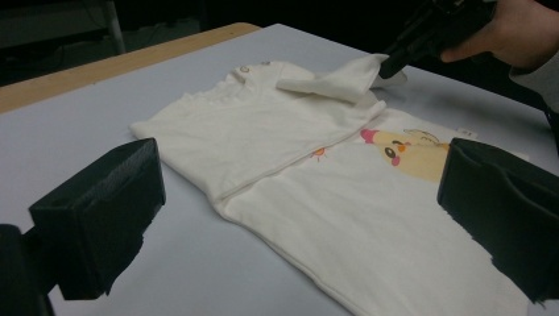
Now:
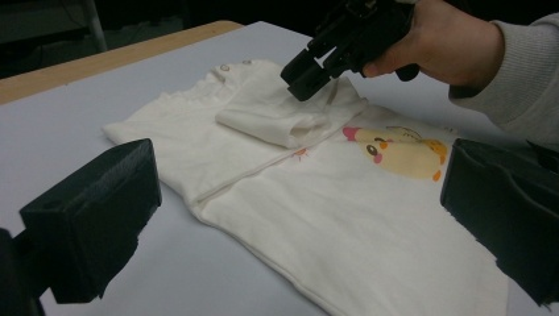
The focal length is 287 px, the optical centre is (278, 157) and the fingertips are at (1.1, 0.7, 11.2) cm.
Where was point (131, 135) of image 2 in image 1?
[156, 133]
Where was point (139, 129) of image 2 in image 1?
[163, 128]
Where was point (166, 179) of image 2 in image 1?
[190, 177]
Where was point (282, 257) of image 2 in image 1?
[304, 255]
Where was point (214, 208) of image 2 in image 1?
[236, 206]
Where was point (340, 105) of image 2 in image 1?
[358, 109]
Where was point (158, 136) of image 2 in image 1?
[182, 135]
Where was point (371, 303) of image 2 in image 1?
[391, 302]
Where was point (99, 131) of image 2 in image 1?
[126, 129]
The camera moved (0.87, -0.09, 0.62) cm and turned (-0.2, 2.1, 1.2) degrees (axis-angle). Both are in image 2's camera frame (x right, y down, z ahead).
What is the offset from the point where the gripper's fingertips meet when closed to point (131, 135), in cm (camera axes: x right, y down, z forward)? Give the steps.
Same point in image 1: (156, 133)
Lens distortion: small, but the point shifts too little to triangulate reliably
Depth by eye ≈ 25.7 cm
Right of the camera = (x − centre x) × depth / focal length = (131 − 278) × 25.7 / 287 = -13.2 cm
Down from the camera = (y − centre y) × depth / focal length = (135 − 157) × 25.7 / 287 = -2.0 cm
Offset = (right, down, depth) − fingertips = (-13.2, -2.0, 25.7) − (1.1, 0.7, 11.2) = (-14.3, -2.7, 14.5) cm
Is that point where the fingertips would close? no
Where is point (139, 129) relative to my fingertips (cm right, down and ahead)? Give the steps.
Same point in image 1: (163, 128)
Lens distortion: small, but the point shifts too little to triangulate reliably
Depth by eye ≈ 26.5 cm
Right of the camera = (x − centre x) × depth / focal length = (139 − 278) × 26.5 / 287 = -12.8 cm
Down from the camera = (y − centre y) × depth / focal length = (129 − 157) × 26.5 / 287 = -2.6 cm
Offset = (right, down, depth) − fingertips = (-12.8, -2.6, 26.5) − (1.1, 0.7, 11.2) = (-13.9, -3.3, 15.3) cm
Is that point where the fingertips would close? no
